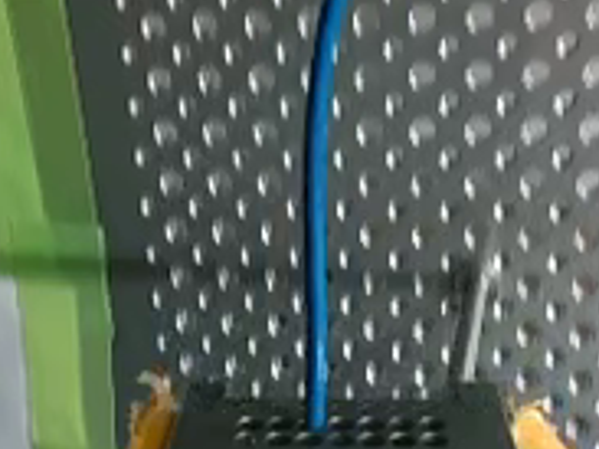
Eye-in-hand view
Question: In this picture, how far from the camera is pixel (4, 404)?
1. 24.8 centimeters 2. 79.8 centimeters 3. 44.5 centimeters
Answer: 3.

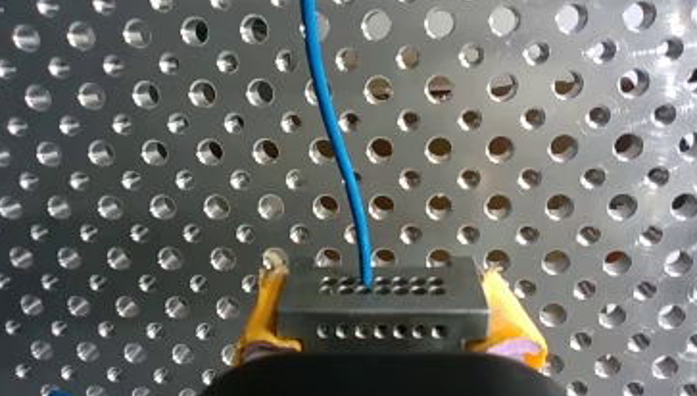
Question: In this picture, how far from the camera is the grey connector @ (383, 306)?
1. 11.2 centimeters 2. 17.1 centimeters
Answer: 1.

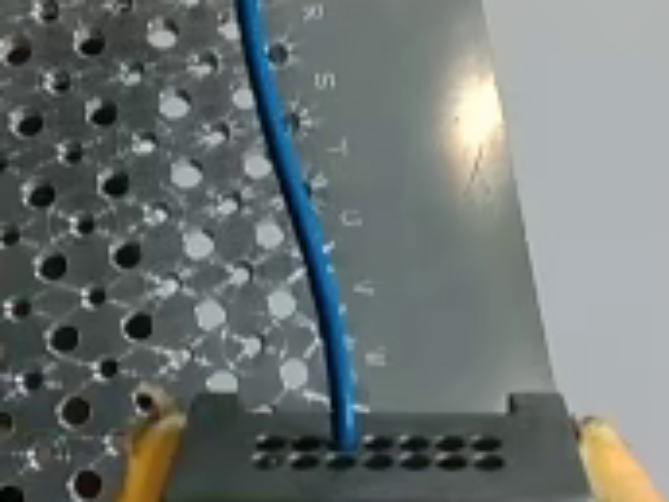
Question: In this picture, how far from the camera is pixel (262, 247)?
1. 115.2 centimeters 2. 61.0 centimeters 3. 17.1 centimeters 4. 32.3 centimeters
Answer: 4.

